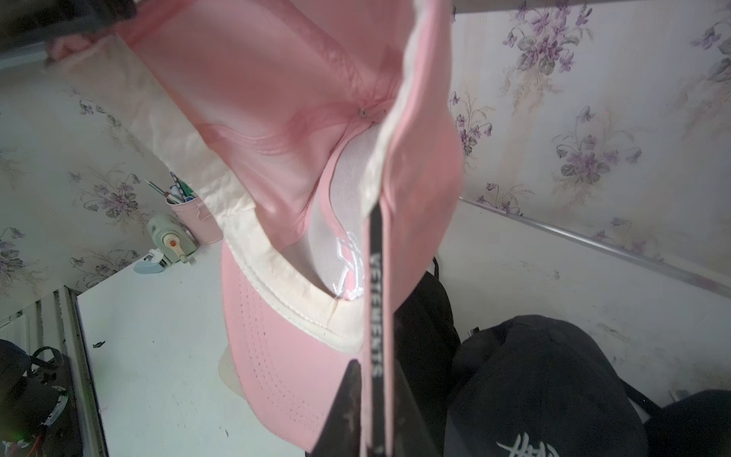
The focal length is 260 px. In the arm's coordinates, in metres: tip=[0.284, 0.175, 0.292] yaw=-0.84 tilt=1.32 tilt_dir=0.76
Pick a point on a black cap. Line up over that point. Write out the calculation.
Black cap: at (545, 387)
Going straight down, the gripper lands: below the image
Offset right in the image: about 0.153 m
Offset up in the image: about 0.058 m
Image right, in the arm's axes = (cos(yaw), sin(yaw)) = (cos(-0.84), sin(-0.84)) = (0.667, -0.745)
Image up, in the arm's axes = (-sin(yaw), cos(yaw)) = (0.745, 0.667)
Move = offset right * image right + offset up * image up = 0.153 * (0.667, -0.745) + 0.058 * (0.745, 0.667) = (0.145, -0.075) m
New position = tip + move = (0.284, 0.175) + (0.145, -0.075) = (0.429, 0.100) m
Length of the move = sqrt(0.145^2 + (-0.075)^2) = 0.163 m
Lined up to begin with (within 0.02 m)? 0.163 >= 0.02, so no
